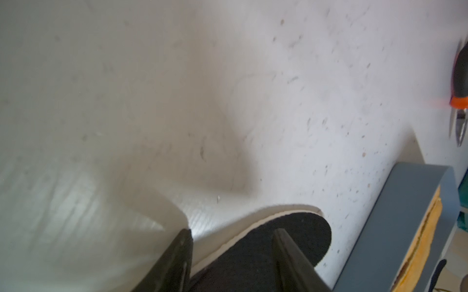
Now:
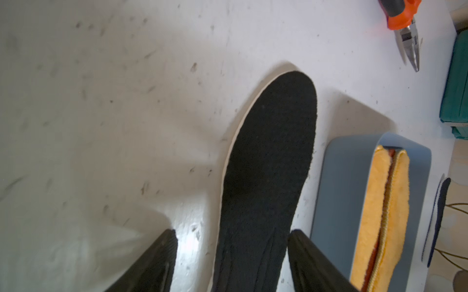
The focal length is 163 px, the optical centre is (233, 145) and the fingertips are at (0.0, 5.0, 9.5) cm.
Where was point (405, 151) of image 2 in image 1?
[441, 201]
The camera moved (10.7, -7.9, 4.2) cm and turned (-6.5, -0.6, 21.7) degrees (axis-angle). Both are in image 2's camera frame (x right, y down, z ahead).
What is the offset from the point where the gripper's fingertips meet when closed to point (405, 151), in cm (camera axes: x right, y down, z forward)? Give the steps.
In image 1: (441, 201)
Lens distortion: small, but non-square pixels can throw off triangulation
Estimated depth ≈ 20.8 cm
Right of the camera ≈ 22.1 cm
Down from the camera ≈ 0.8 cm
Offset = (right, down, depth) − fingertips = (22.1, 0.8, 20.8) − (0.0, 5.0, 9.5) = (22.1, -4.2, 11.3) cm
Would closing now pinch that exact spot? no
